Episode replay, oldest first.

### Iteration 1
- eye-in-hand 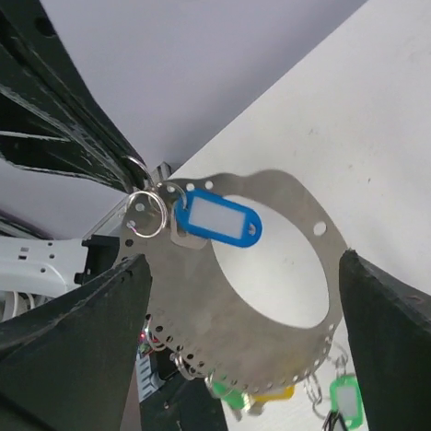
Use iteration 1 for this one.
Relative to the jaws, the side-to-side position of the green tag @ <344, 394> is 4in to the right.

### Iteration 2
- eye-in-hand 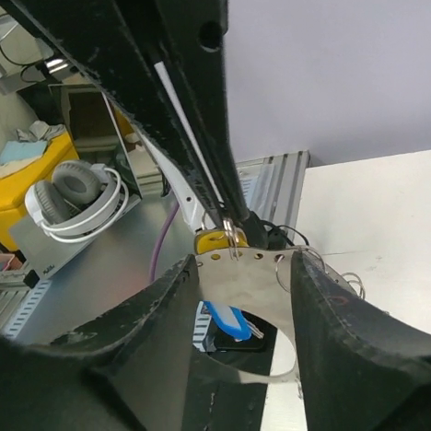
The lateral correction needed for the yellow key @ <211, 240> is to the left.

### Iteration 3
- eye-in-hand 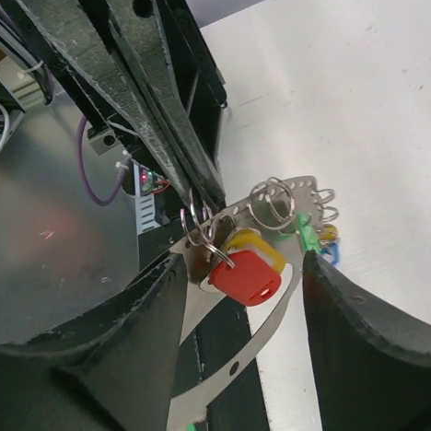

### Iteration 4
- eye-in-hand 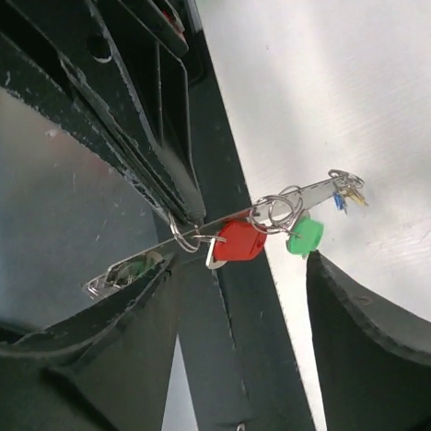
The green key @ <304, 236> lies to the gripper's right.
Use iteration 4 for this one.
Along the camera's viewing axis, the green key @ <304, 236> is 9in out.
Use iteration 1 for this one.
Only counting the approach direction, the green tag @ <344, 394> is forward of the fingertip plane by 1in.
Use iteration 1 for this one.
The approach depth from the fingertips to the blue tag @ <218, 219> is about 2in.
